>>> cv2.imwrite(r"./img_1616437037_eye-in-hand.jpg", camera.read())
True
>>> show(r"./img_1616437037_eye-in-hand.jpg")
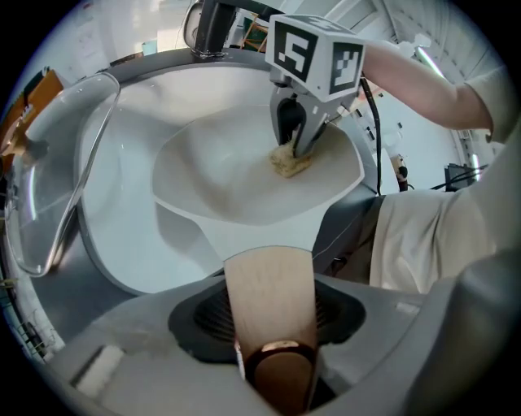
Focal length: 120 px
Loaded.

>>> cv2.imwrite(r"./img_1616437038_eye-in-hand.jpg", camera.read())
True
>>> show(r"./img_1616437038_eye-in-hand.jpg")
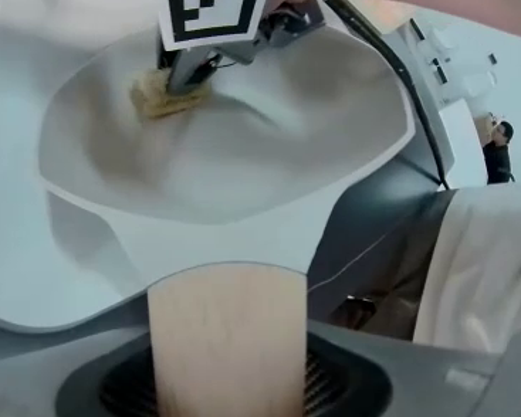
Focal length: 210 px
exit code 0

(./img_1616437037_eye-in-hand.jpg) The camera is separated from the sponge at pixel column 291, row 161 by 20 cm.
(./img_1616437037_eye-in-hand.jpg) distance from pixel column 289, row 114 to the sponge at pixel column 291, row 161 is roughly 8 cm
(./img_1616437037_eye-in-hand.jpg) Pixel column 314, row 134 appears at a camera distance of 15 cm.
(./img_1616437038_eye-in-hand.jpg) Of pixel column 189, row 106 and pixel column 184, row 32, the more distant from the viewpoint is pixel column 189, row 106.
